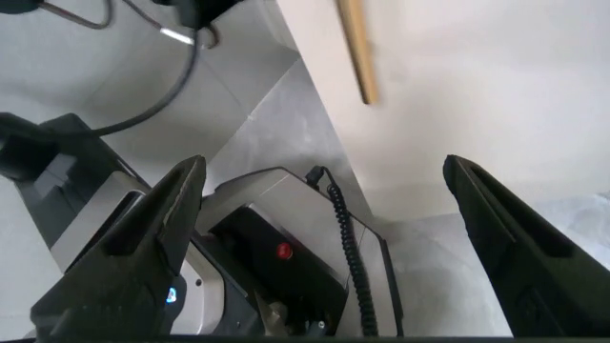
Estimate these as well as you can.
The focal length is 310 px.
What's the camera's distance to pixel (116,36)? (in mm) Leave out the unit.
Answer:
605
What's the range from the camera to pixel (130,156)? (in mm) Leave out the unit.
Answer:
772
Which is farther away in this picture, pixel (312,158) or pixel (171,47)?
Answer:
pixel (312,158)
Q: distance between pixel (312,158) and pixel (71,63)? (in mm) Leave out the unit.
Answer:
587
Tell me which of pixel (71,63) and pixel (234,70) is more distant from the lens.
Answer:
pixel (234,70)
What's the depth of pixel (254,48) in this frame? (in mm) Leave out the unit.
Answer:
838
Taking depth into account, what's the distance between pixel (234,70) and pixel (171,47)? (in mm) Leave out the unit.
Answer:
182
